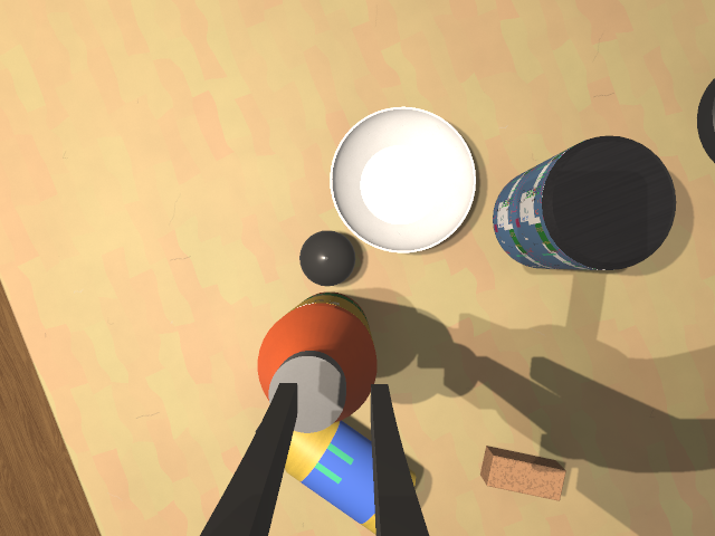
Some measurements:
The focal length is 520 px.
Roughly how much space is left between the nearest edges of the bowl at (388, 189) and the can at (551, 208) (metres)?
0.022 meters
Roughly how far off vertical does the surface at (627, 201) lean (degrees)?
90°
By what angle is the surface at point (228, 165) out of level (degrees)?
0°
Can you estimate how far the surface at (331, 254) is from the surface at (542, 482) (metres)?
0.222 meters
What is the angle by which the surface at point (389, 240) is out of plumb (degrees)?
41°
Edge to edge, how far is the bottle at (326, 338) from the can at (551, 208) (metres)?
0.113 meters
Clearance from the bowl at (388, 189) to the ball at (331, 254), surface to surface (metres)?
0.007 meters
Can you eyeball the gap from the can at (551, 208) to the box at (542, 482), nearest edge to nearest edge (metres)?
0.138 meters
